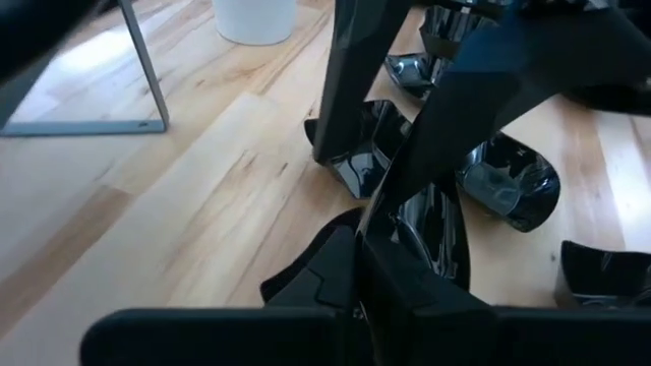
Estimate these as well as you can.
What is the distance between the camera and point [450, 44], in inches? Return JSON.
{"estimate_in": 14.8}
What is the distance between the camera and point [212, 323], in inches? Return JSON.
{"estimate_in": 1.4}
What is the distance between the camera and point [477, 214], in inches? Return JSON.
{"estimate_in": 10.2}
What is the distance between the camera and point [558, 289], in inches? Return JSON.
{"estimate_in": 8.5}
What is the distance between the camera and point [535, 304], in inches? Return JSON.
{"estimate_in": 8.5}
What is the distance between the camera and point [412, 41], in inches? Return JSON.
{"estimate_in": 16.9}
